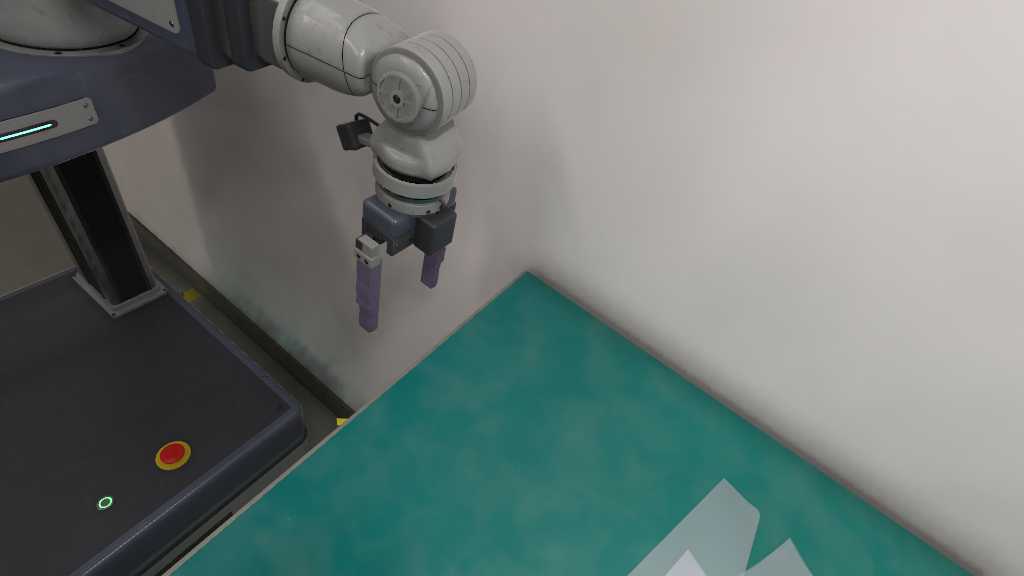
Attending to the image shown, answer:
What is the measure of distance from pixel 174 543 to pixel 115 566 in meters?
0.091

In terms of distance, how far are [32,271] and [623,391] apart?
1.522 meters

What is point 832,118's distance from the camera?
0.338 meters

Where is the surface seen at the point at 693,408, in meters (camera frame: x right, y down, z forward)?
(0.174, 0.116, 0.484)

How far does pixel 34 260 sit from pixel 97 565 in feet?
3.218

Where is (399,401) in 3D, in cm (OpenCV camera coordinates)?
(-9.3, 9.4, 41.8)

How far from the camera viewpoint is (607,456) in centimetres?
42.8

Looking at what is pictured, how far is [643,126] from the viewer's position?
1.365 feet

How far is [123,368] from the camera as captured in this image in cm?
88.0

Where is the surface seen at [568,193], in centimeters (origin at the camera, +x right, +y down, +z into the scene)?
(5.5, -9.3, 49.3)

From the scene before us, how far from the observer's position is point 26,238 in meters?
1.317

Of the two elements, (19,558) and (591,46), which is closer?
(591,46)

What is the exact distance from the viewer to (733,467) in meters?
0.449

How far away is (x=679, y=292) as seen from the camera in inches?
18.73

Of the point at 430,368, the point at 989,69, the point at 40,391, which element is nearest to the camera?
the point at 989,69

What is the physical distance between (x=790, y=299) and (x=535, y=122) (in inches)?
10.72

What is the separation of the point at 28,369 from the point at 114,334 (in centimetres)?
12.4

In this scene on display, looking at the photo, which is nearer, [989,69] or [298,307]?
[989,69]

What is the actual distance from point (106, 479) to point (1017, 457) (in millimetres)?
1073

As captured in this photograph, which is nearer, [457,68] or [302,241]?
[457,68]

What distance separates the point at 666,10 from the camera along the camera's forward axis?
364 mm

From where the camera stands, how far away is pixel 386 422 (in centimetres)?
40.3

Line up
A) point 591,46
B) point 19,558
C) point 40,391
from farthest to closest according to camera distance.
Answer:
point 40,391 → point 19,558 → point 591,46
